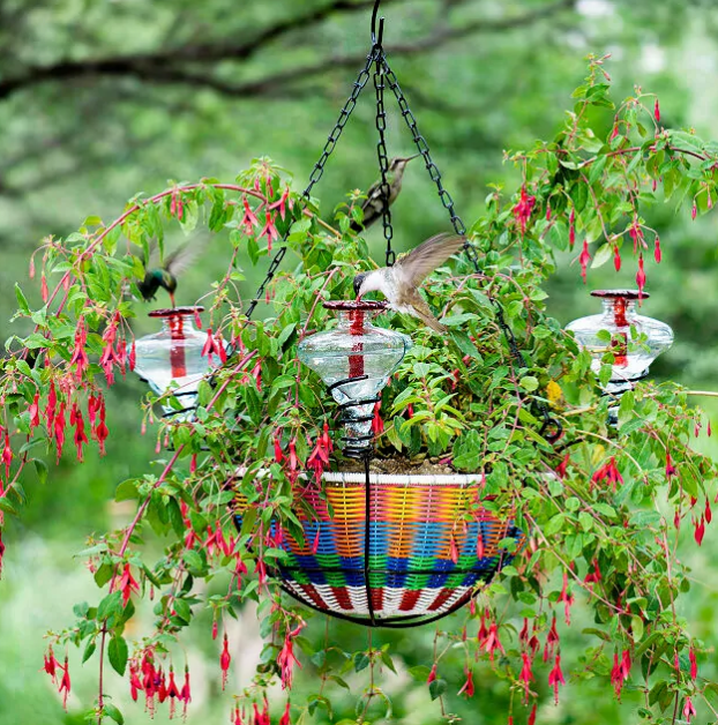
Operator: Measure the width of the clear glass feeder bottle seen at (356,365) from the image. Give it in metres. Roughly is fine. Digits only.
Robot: 0.1
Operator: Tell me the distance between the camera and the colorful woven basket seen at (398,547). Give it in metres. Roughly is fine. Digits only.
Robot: 1.6
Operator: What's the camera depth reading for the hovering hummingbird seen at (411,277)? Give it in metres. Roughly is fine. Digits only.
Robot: 1.6
